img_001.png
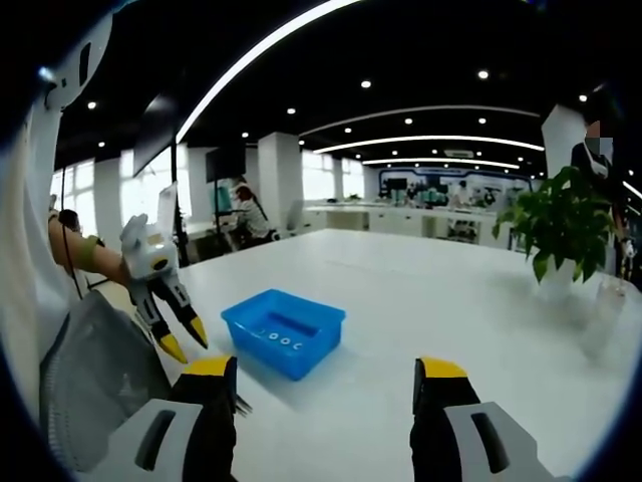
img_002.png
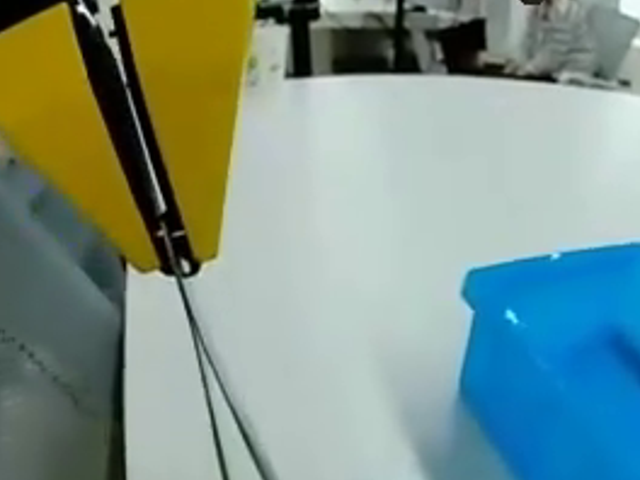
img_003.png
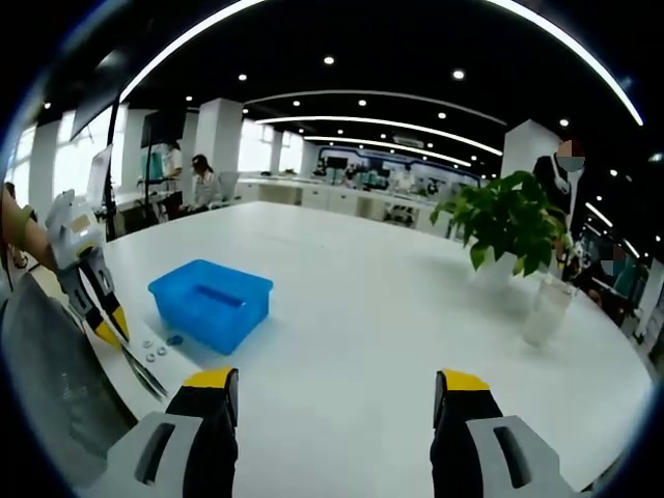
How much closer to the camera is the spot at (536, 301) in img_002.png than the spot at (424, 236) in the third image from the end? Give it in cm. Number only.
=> 247
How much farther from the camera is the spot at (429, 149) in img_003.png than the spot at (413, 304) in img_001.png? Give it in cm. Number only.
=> 395
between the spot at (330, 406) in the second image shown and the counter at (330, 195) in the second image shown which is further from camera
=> counter at (330, 195) in the second image shown
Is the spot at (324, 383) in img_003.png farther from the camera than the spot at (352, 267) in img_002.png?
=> no
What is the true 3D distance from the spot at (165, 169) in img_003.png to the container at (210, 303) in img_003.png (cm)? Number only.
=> 195
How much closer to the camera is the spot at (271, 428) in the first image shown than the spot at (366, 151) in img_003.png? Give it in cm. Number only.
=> 479
